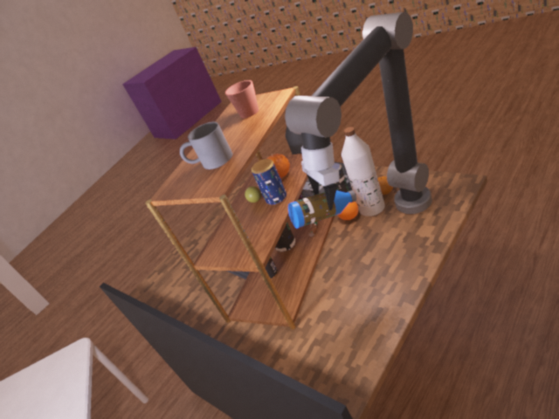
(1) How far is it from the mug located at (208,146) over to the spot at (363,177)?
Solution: approx. 0.55 m
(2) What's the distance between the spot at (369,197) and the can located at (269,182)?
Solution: approx. 0.38 m
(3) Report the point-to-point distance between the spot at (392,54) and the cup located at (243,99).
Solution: approx. 0.41 m
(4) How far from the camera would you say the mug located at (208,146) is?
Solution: approx. 1.02 m
